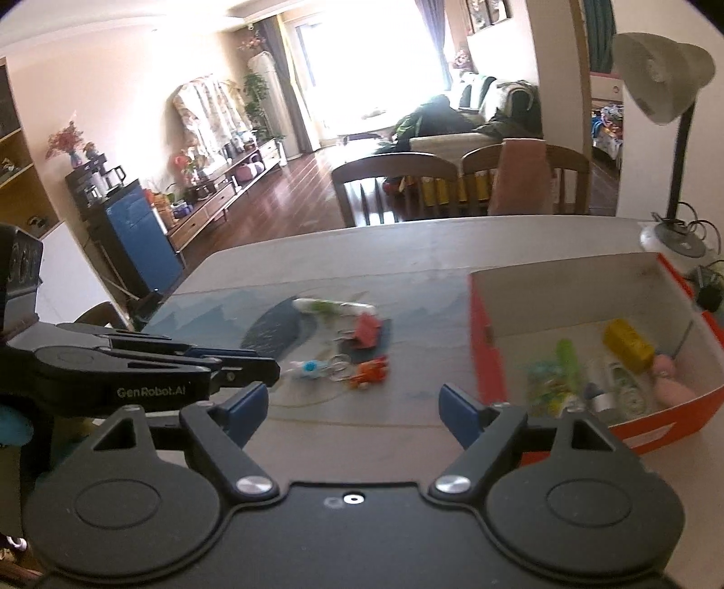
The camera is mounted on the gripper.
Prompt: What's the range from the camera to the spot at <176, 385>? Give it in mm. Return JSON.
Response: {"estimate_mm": 119}

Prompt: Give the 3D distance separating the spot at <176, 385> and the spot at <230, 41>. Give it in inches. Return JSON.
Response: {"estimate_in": 197.1}

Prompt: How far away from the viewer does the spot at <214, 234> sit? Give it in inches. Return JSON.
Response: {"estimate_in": 118.2}

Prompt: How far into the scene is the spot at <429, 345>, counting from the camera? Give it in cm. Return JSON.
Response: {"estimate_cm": 42.7}

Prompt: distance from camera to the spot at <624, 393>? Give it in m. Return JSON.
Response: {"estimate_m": 0.271}

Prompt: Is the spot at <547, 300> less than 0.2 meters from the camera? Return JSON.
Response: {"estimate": false}

